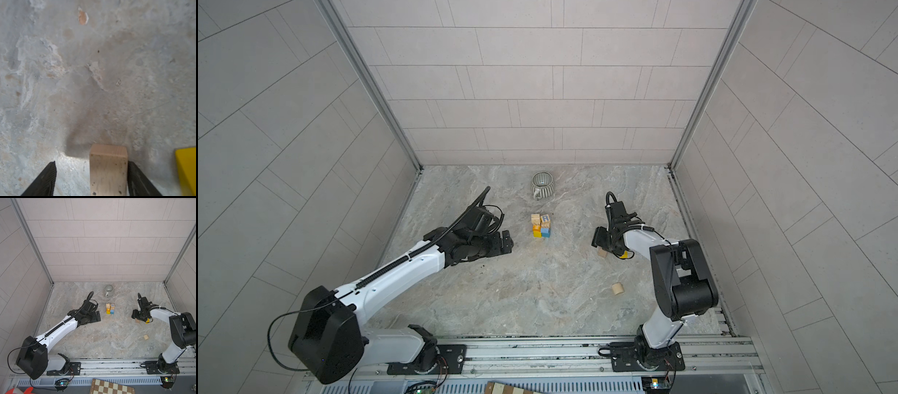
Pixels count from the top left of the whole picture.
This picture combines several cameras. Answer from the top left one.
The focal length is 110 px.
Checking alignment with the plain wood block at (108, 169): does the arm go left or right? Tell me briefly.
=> Measured against the claw, the plain wood block at (108, 169) lies right.
